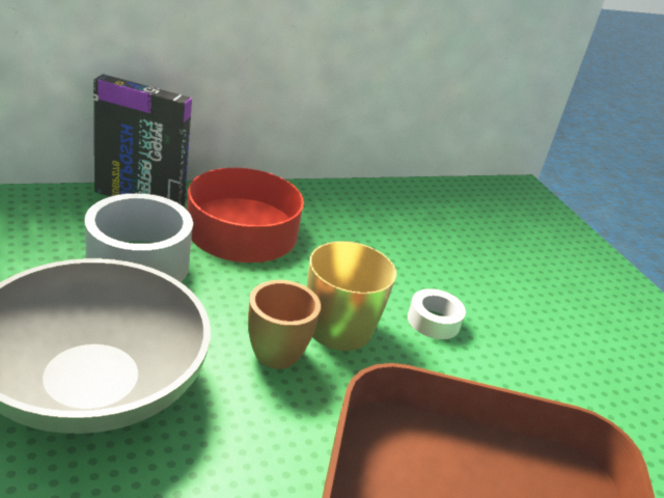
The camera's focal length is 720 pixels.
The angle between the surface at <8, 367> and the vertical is 61 degrees.
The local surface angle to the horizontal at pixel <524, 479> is 0 degrees.
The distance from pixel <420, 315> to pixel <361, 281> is 6.1 centimetres.
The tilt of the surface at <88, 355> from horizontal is 0 degrees.
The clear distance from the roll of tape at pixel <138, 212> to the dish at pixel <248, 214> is 1.8 centimetres.
